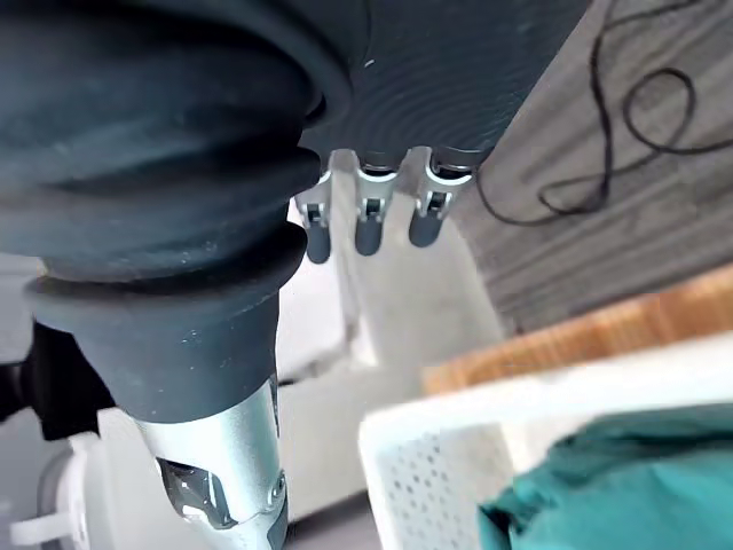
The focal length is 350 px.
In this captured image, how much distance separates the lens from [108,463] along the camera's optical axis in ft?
1.156

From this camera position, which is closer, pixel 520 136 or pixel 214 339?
pixel 214 339

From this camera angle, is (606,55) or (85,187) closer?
(85,187)

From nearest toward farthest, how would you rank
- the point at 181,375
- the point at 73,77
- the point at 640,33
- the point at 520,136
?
1. the point at 73,77
2. the point at 181,375
3. the point at 640,33
4. the point at 520,136

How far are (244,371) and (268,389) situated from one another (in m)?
0.013

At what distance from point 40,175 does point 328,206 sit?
116mm

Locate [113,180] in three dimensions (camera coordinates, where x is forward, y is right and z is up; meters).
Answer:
(0.045, -0.032, 0.014)

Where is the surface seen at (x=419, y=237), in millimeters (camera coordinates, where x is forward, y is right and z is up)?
(175, 32, 25)

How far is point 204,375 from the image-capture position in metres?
0.062

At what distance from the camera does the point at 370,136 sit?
8.1cm

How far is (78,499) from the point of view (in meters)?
0.337

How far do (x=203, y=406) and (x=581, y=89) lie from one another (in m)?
0.754

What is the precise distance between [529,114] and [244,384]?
0.777 metres

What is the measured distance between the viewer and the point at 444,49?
0.187 ft

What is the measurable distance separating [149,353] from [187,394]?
0.039 feet

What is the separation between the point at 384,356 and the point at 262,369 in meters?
0.495

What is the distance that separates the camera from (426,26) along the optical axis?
0.053 m

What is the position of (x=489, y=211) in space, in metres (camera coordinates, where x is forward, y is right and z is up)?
(0.764, 0.296, 0.169)

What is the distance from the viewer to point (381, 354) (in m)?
0.555

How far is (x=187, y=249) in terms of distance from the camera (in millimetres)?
52

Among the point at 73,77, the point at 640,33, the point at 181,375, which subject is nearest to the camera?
the point at 73,77

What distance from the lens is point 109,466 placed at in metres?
0.352

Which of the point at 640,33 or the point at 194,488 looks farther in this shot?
the point at 640,33
